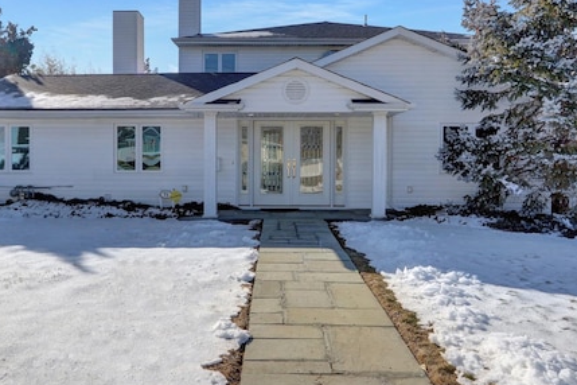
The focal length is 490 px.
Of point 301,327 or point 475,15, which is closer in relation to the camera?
point 301,327

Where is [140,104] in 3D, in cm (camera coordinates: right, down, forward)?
(-367, -218, 1176)

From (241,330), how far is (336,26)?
1655cm

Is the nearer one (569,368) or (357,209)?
(569,368)

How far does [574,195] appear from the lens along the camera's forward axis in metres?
9.82

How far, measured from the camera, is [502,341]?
4.10 metres

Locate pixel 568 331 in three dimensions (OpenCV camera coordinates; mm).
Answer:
(2510, 1247, 4576)

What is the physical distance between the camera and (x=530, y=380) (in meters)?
3.41

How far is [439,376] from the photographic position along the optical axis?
358 cm

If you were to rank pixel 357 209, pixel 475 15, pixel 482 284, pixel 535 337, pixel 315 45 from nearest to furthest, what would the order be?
pixel 535 337 < pixel 482 284 < pixel 475 15 < pixel 357 209 < pixel 315 45

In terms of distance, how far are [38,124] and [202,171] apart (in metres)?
4.37

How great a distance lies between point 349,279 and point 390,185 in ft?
21.4

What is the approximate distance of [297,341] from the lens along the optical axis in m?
4.20

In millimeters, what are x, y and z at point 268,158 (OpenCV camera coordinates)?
(-526, -877, 12267)

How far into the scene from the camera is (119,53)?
1891 centimetres

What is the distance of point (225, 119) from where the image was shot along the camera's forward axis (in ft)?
39.5

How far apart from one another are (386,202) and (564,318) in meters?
7.35

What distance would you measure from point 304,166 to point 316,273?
606 cm

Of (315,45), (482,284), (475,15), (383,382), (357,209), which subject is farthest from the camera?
(315,45)

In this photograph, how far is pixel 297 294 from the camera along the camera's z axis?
5544mm

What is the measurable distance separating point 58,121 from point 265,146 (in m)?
5.28

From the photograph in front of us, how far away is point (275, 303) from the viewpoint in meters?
5.18

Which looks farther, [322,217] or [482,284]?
[322,217]
